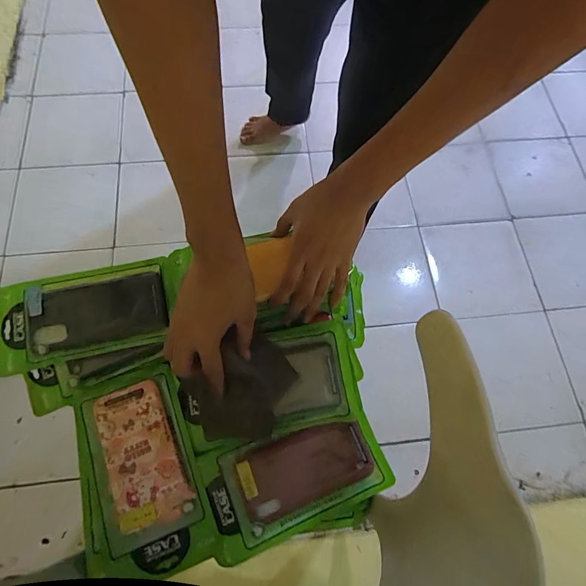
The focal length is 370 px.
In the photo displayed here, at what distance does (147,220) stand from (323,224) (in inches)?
33.49

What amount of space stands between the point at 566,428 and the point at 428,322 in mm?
888

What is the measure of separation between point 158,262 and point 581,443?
1.094 m

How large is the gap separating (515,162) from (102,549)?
55.33 inches

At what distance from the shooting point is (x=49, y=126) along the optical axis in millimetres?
1184

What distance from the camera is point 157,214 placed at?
1107 millimetres

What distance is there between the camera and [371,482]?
415mm

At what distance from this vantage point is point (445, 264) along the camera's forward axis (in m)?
1.095

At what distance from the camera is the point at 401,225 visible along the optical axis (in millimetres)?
1149

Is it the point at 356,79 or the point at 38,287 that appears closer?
the point at 38,287

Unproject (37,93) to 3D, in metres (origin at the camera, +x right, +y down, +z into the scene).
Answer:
(-0.832, -0.649, 1.217)

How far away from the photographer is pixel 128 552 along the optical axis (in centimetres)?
38.0

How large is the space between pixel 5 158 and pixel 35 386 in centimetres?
102.5

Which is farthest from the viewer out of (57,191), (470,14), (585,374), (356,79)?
(57,191)

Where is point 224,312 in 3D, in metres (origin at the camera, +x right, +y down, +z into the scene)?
(-0.065, 0.019, 0.358)

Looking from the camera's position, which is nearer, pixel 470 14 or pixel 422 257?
pixel 470 14

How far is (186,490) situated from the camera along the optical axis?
1.322 ft

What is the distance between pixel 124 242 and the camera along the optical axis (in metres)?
1.068

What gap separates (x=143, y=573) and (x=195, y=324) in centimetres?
26.1

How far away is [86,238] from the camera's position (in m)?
1.058

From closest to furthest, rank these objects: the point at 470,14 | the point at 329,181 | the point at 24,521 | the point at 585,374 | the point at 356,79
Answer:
the point at 329,181
the point at 470,14
the point at 356,79
the point at 24,521
the point at 585,374

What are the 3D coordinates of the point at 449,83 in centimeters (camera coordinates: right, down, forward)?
(13.0, -17.4, 31.1)

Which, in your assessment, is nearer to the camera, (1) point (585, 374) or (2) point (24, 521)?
(2) point (24, 521)
